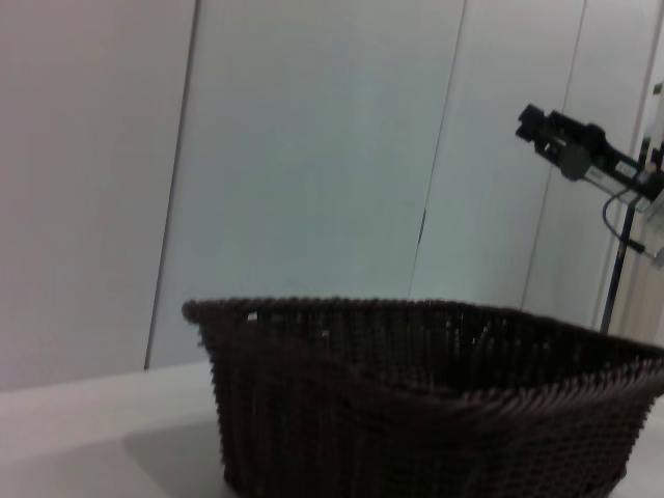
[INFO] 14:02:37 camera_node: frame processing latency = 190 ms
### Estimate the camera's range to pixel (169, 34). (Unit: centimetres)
Around 50.3 cm.

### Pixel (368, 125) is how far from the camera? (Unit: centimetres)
Around 70.4 cm.

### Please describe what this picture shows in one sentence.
A dark woven basket rests on a white surface in front of pale wall panels, with part of a black mechanical device visible at the right.

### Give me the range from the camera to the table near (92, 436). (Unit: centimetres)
Around 42.3 cm.

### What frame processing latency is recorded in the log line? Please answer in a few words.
190 ms

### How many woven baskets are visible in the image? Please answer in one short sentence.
There is one woven basket.

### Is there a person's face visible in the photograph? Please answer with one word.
No

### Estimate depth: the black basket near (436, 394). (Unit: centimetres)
Around 25.6 cm.

